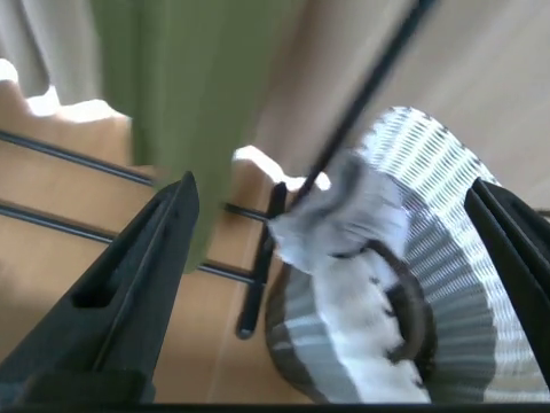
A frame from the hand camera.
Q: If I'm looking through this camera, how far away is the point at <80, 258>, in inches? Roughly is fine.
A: The distance from the camera to the point at <80, 258> is 29 inches.
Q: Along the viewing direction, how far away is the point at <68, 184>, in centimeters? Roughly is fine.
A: Measured from the camera, the point at <68, 184> is 80 centimeters away.
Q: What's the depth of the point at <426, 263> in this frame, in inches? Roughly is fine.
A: The range from the camera to the point at <426, 263> is 30 inches.
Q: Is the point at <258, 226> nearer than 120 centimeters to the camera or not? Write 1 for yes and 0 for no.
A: 1
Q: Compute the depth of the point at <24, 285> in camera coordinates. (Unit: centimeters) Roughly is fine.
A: The point at <24, 285> has a depth from the camera of 71 centimeters.
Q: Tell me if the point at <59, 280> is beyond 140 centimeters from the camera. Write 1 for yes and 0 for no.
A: 0
